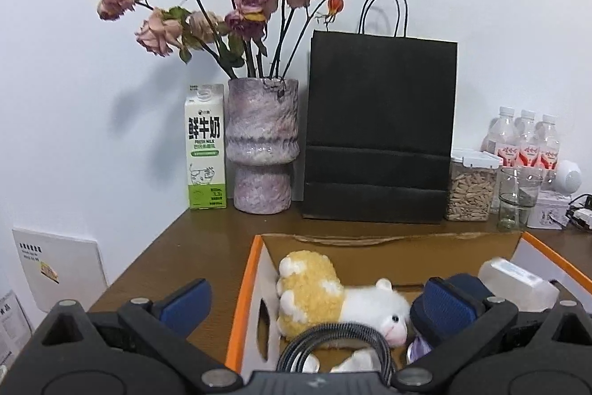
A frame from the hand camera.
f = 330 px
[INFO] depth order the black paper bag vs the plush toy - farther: The black paper bag.
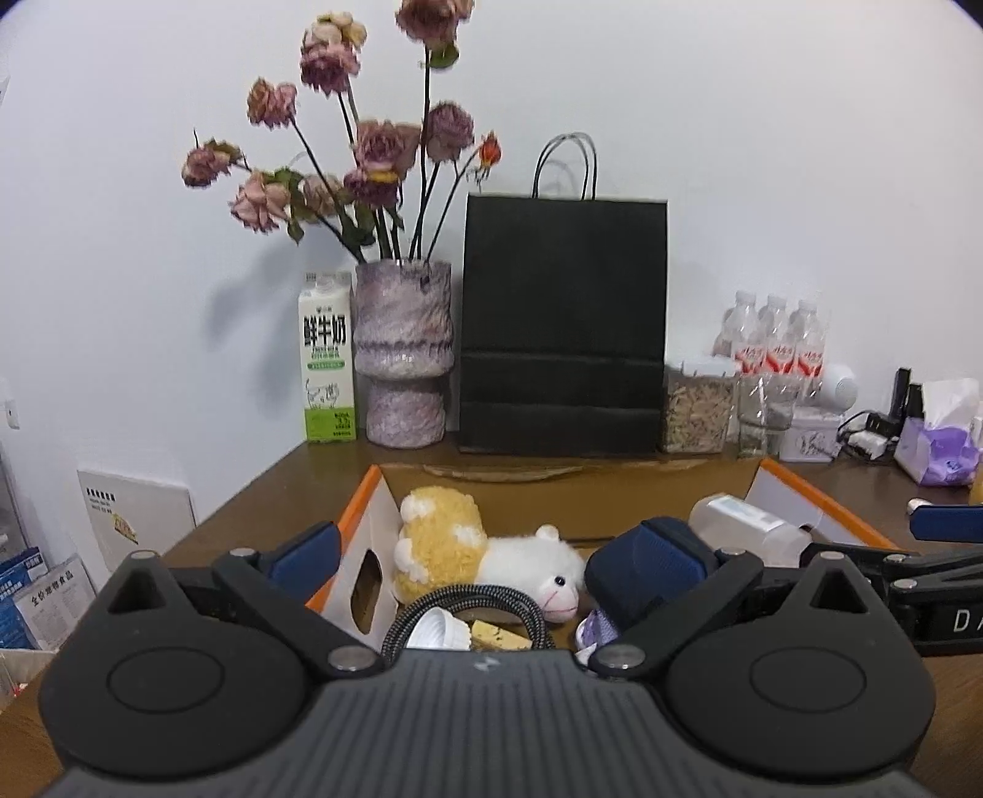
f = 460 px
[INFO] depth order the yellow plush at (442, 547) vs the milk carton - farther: The milk carton.
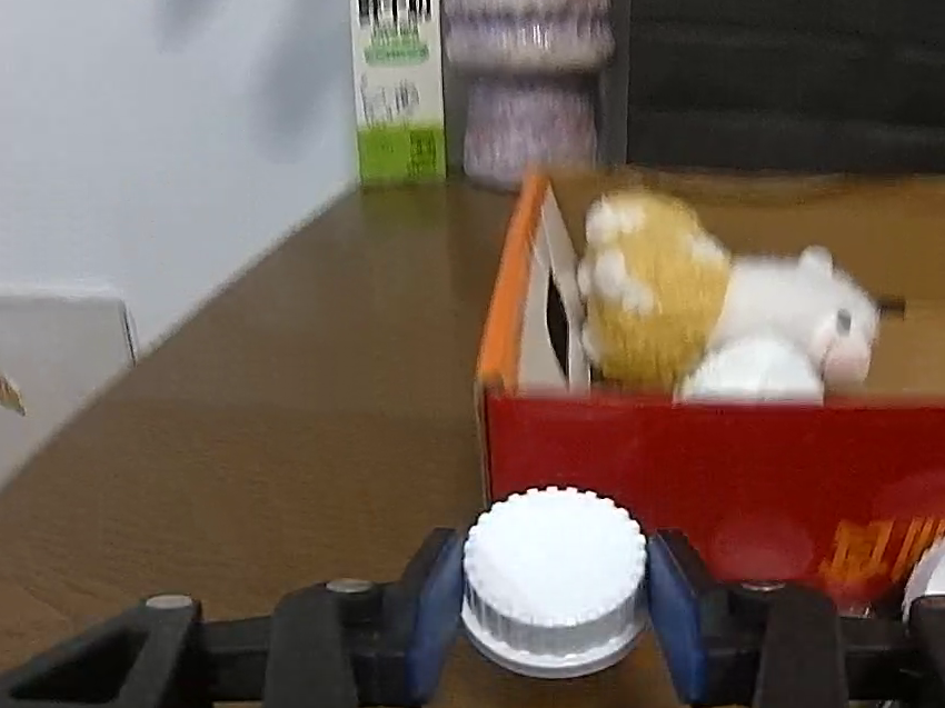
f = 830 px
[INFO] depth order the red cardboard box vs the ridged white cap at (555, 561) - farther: The red cardboard box.
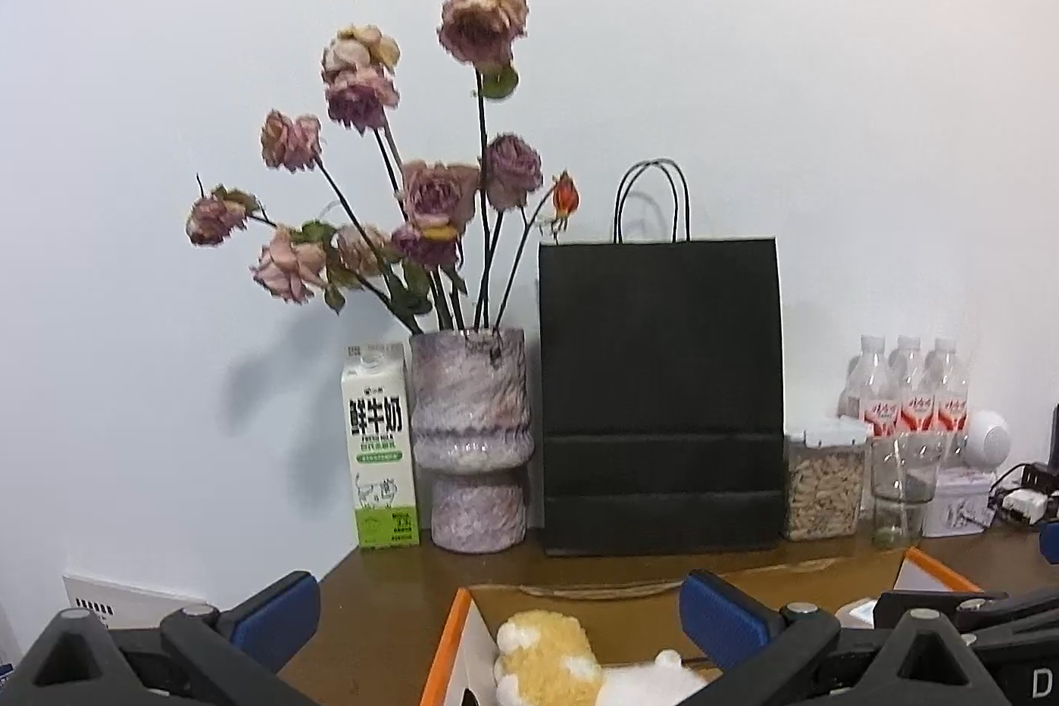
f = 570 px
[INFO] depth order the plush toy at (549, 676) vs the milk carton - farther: The milk carton.
